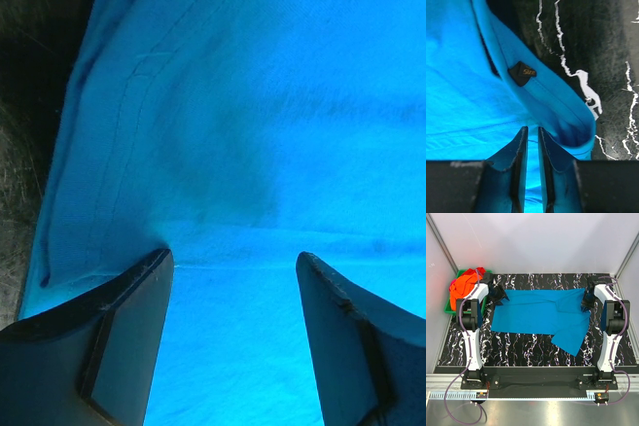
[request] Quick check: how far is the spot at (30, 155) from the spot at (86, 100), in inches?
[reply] around 0.9in
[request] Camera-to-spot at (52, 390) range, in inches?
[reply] around 2.3in
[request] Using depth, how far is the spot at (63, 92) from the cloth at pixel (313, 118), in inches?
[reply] around 3.5in
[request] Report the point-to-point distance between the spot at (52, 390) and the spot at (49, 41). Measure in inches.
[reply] around 3.3in
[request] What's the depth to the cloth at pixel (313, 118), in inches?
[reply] around 5.8in
